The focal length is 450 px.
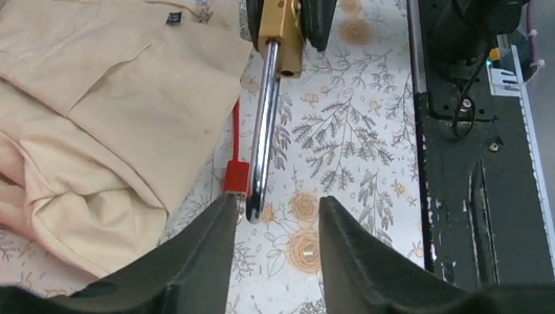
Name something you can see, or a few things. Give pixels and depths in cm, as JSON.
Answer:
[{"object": "folded beige cloth", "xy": [79, 120], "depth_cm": 36.0}, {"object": "long silver shackle", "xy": [266, 115], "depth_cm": 13.7}]

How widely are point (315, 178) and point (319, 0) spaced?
30.9 centimetres

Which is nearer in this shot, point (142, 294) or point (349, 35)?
point (142, 294)

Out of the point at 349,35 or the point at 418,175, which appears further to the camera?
the point at 349,35

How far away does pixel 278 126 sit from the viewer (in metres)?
0.462

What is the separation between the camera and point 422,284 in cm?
7.7

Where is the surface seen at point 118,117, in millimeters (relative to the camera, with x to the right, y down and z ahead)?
(-131, -33, 374)

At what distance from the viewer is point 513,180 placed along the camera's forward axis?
458mm

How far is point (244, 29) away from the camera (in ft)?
1.649

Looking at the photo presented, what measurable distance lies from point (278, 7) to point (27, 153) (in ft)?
0.931

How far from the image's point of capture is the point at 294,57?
0.143 metres

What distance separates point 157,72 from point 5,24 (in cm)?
15.6

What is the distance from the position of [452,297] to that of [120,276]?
5.7cm

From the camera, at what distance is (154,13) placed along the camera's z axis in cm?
46.8

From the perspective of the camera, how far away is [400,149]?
0.465 meters

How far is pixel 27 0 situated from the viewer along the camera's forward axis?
17.37 inches

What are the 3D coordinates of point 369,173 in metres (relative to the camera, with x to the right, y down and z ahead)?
(0.092, 0.016, 0.451)
